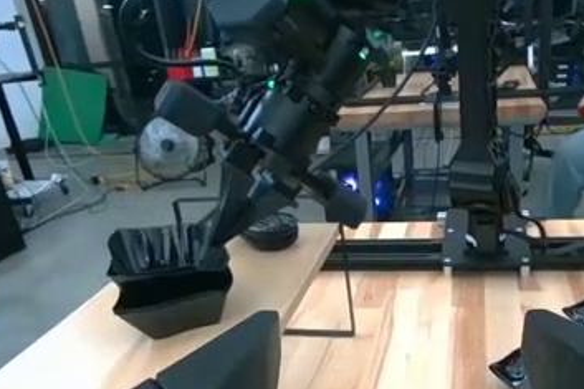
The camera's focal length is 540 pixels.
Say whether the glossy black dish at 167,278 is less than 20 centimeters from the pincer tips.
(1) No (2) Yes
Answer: (1)
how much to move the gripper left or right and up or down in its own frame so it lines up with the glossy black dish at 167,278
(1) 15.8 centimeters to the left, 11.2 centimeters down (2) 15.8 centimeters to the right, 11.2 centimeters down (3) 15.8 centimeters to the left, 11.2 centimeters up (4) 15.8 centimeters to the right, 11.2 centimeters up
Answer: (1)
